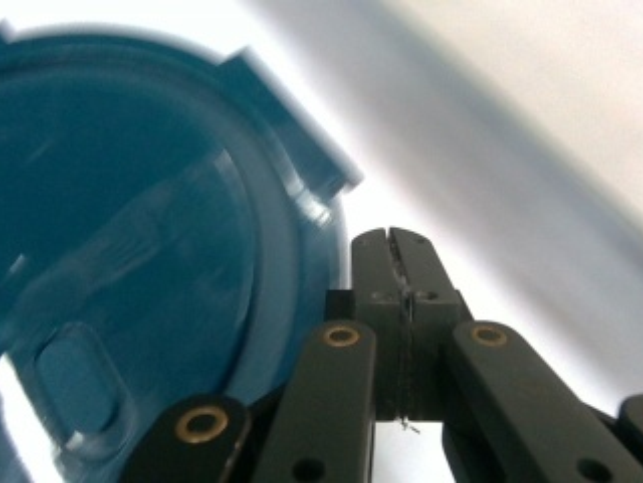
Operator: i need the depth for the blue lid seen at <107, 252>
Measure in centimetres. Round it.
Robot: 10 cm
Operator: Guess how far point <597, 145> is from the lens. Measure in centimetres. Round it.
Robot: 17 cm
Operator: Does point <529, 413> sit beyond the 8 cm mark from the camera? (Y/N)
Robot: N
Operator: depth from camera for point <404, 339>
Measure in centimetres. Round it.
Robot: 8 cm
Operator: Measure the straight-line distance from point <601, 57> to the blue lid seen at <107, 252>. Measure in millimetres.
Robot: 206 mm
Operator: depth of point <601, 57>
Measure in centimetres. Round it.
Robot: 18 cm
